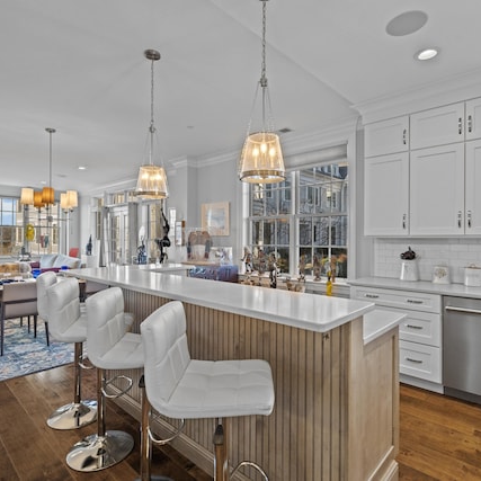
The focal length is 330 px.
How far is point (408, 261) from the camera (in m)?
3.42
